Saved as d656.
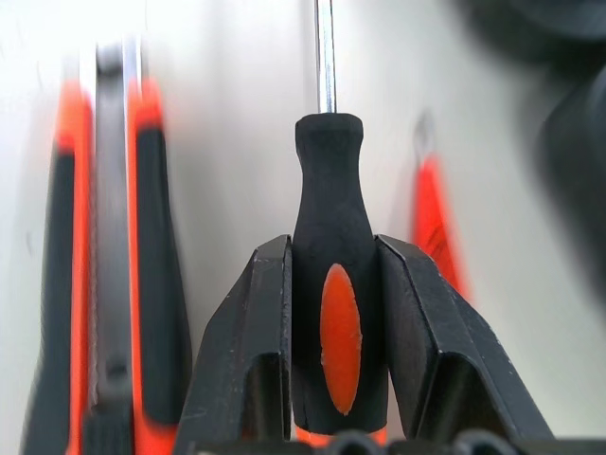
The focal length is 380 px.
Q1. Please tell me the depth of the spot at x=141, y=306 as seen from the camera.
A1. The camera is 10 cm from the spot at x=141, y=306.

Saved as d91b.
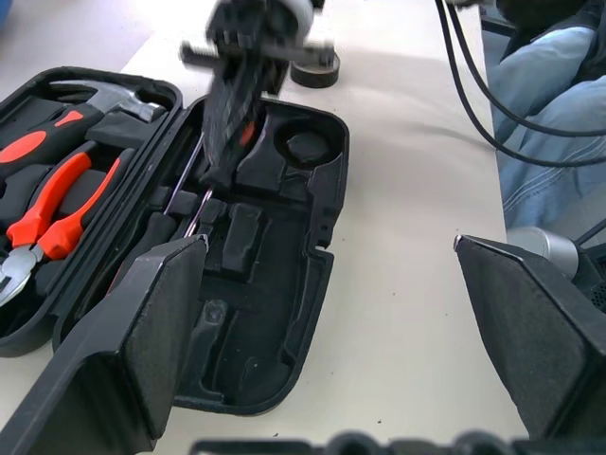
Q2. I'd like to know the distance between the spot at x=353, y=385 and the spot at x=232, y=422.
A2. The distance is about 7 cm.

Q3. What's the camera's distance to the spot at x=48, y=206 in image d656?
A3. Somewhere near 12 cm.

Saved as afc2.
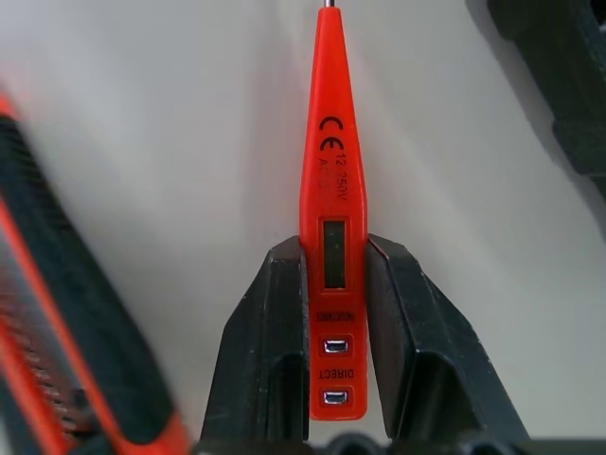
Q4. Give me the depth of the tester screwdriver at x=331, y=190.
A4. Estimated at 9 cm.

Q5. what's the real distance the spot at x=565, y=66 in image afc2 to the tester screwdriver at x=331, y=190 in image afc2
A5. Roughly 6 cm.

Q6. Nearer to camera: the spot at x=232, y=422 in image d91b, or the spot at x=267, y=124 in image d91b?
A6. The spot at x=232, y=422 in image d91b is closest.

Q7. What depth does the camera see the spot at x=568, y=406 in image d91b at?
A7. That's 6 cm.

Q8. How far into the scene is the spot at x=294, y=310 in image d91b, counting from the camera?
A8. 23 cm from the camera.

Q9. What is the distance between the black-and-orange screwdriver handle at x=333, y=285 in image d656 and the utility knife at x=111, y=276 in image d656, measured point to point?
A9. I get 7 cm.

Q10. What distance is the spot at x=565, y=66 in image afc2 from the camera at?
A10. Roughly 9 cm.

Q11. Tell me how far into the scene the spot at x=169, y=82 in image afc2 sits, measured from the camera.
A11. Maybe 10 cm.

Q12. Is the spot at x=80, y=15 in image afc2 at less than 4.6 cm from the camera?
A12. nope

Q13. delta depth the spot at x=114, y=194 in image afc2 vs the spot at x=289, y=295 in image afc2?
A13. The spot at x=114, y=194 in image afc2 is 3 cm farther back.

